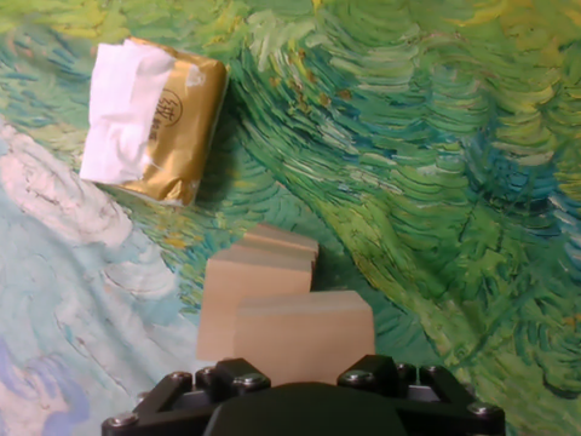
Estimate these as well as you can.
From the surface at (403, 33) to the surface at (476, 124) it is 115 millimeters.
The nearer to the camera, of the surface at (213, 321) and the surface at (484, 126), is the surface at (213, 321).
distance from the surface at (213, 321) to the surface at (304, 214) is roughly 245 millimeters
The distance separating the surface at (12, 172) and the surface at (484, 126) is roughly 467 millimeters.
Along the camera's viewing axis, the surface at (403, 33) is 536 millimeters out.
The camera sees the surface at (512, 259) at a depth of 539 millimeters.
